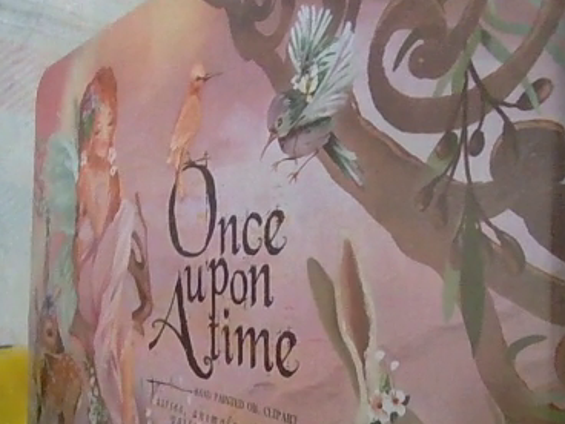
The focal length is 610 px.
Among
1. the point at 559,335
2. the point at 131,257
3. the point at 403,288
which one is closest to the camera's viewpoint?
the point at 559,335

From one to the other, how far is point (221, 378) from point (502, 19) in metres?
0.106

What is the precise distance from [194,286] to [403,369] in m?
0.075

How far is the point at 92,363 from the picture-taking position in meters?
0.217

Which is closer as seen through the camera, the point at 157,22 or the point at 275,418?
the point at 275,418

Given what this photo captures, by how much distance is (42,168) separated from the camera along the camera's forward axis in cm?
26.7

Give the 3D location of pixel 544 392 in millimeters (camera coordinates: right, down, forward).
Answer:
(41, 28, 89)

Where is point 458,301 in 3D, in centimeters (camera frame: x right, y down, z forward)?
(3.0, 1.6, 10.1)

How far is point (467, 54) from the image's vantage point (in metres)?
0.104

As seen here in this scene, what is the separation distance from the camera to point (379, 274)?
0.115m

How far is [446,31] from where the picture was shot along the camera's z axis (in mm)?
107

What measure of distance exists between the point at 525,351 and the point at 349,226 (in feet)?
0.144

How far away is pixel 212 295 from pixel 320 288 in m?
0.042

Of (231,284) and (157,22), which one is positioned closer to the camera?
(231,284)

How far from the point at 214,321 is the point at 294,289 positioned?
0.112ft

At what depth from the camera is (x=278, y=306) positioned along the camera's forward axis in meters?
0.138

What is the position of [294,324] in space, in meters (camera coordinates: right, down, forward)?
(0.003, 0.025, 0.133)

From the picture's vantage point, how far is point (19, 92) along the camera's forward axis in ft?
1.987

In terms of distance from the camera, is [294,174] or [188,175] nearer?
[294,174]

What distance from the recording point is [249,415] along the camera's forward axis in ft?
0.471

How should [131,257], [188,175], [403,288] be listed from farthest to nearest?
[131,257] → [188,175] → [403,288]

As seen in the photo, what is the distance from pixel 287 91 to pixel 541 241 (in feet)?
0.229

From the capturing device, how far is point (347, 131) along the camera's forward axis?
0.407ft
